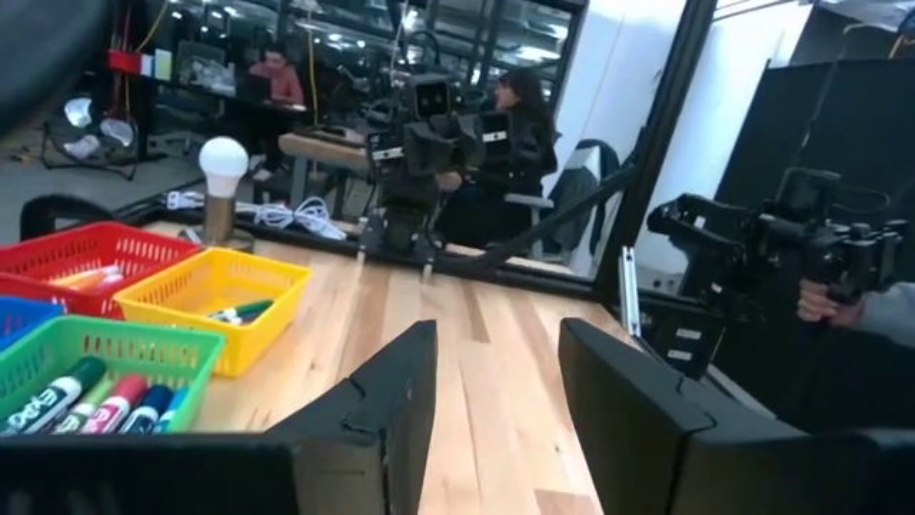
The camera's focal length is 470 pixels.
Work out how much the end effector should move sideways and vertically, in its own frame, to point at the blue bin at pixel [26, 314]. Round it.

left 0.32m, down 0.09m

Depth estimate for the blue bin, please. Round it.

0.33m

